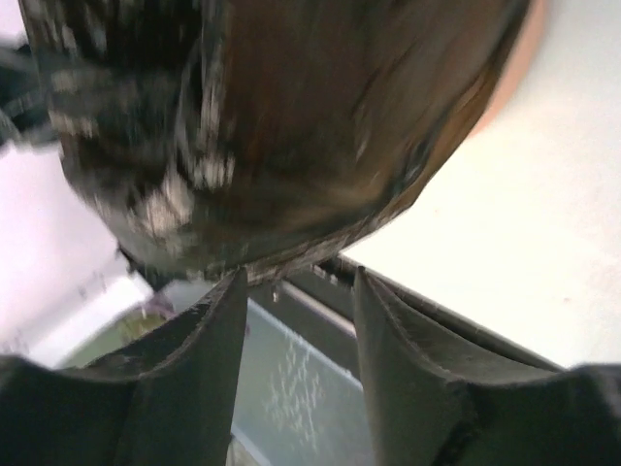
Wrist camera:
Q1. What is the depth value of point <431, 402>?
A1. About 6.6 cm from the camera.

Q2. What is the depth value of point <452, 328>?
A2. About 38.7 cm from the camera.

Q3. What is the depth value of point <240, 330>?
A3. About 13.8 cm from the camera.

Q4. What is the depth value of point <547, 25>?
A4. About 26.6 cm from the camera.

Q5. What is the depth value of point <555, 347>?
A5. About 31.9 cm from the camera.

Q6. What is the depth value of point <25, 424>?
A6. About 3.7 cm from the camera.

